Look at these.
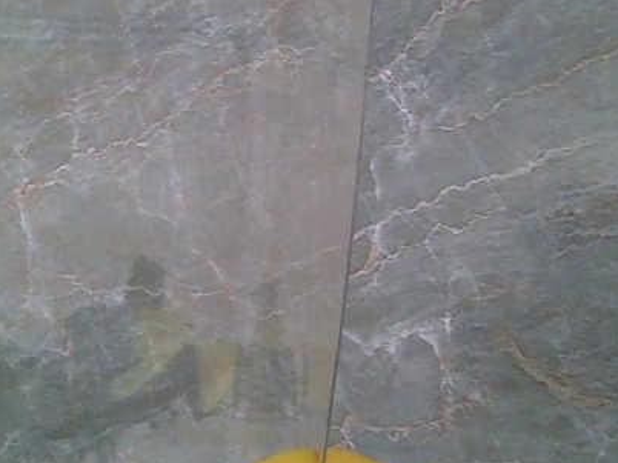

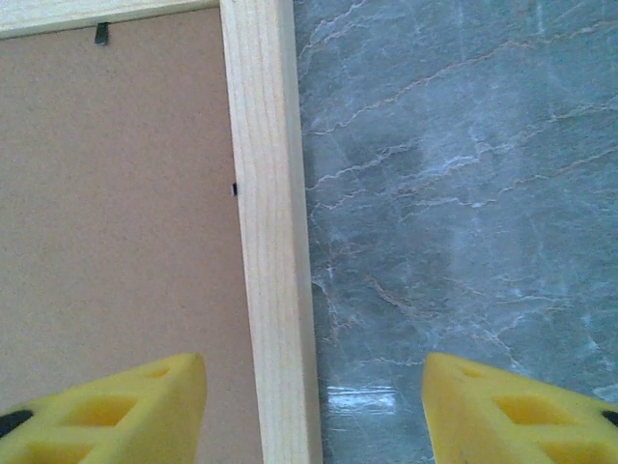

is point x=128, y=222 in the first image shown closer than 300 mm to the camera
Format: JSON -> {"value": true}
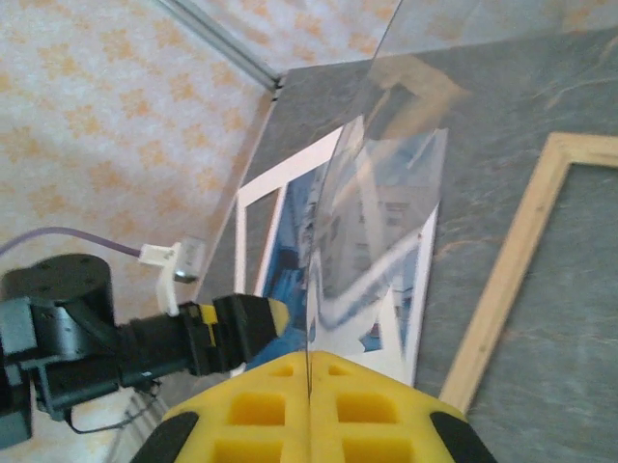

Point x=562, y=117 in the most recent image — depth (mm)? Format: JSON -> {"value_mm": 399}
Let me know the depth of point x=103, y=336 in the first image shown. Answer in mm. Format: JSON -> {"value_mm": 212}
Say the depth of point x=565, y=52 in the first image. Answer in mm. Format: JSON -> {"value_mm": 152}
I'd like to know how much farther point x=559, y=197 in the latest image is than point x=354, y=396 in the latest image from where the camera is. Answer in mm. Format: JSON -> {"value_mm": 306}
